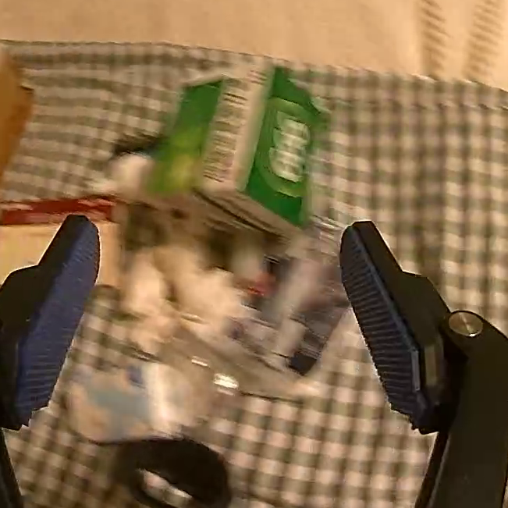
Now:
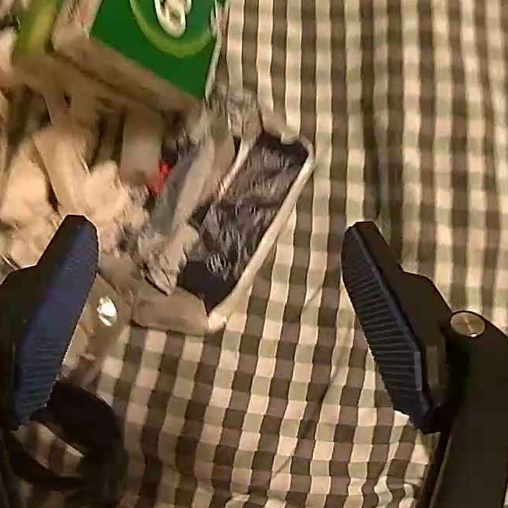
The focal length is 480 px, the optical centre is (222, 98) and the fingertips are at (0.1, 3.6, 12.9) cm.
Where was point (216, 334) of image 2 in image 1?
[305, 399]
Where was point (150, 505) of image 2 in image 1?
out of view
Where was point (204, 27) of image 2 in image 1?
[306, 172]
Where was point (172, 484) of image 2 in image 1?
out of view
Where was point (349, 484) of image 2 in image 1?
[398, 506]
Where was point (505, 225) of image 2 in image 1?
out of view
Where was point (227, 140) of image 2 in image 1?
[322, 260]
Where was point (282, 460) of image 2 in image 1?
[348, 490]
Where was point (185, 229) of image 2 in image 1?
[287, 323]
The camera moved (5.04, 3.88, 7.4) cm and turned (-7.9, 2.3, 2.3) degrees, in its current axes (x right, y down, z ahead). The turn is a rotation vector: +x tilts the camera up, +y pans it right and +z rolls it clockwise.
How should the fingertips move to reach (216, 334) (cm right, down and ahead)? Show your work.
In image 1: (305, 399)
Lens distortion: too large to triangulate
Depth ≈ 21.2 cm
Right of the camera ≈ -0.3 cm
Down from the camera ≈ 11.4 cm
From the fingertips = (right, down, depth) − fingertips = (-0.3, 11.4, 21.2) − (0.1, 3.6, 12.9) = (-0.4, 7.8, 8.3) cm
Between the fingers? no
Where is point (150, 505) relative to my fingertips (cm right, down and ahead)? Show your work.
In image 1: out of view, so can't triangulate
Depth ≈ 17.2 cm
Right of the camera ≈ -3.6 cm
Down from the camera ≈ 20.2 cm
From the fingertips = (right, down, depth) − fingertips = (-3.6, 20.2, 17.2) − (0.1, 3.6, 12.9) = (-3.7, 16.6, 4.3) cm
Between the fingers? no
